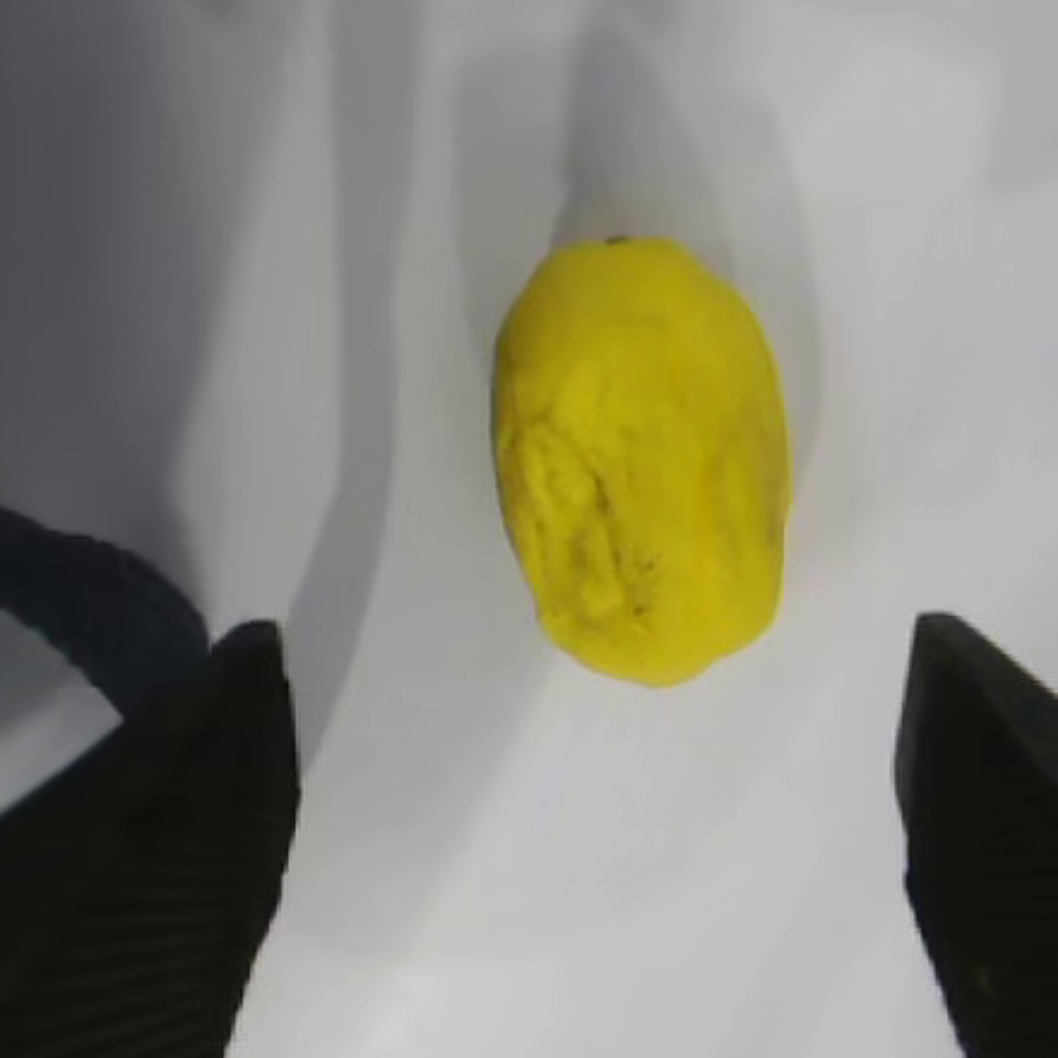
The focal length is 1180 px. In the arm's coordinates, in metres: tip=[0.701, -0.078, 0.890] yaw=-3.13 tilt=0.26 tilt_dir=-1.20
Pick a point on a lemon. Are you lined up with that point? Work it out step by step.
Lemon: at (643, 460)
Where the gripper would land: (618, 547)
Error right in the picture ≈ 0.004 m
Error up in the picture ≈ 0.014 m
Picture right, in the arm's axes = (cos(yaw), sin(yaw)) = (cos(-3.13), sin(-3.13)) = (-1.000, -0.012)
Picture up, in the arm's axes = (-sin(yaw), cos(yaw)) = (0.012, -1.000)
Move = error right · picture right + error up · picture up = 0.004 · (-1.000, -0.012) + 0.014 · (0.012, -1.000) = (-0.004, -0.014) m
Goal = tip + move = (0.701, -0.078) + (-0.004, -0.014) = (0.697, -0.092) m
Distance to move = √((-0.004)² + (-0.014)²) = 0.015 m
Lined up (within 0.02 m)? 0.015 < 0.02, so yes
